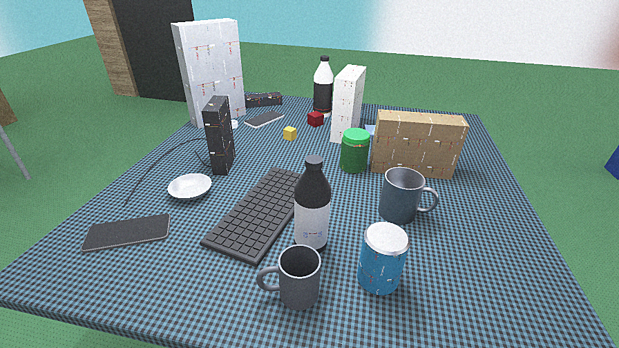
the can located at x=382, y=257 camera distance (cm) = 48.2
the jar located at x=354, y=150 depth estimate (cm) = 79.7
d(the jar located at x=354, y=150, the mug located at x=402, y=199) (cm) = 20.4
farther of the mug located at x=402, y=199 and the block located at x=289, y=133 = block
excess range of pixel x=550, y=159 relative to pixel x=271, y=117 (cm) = 117.1
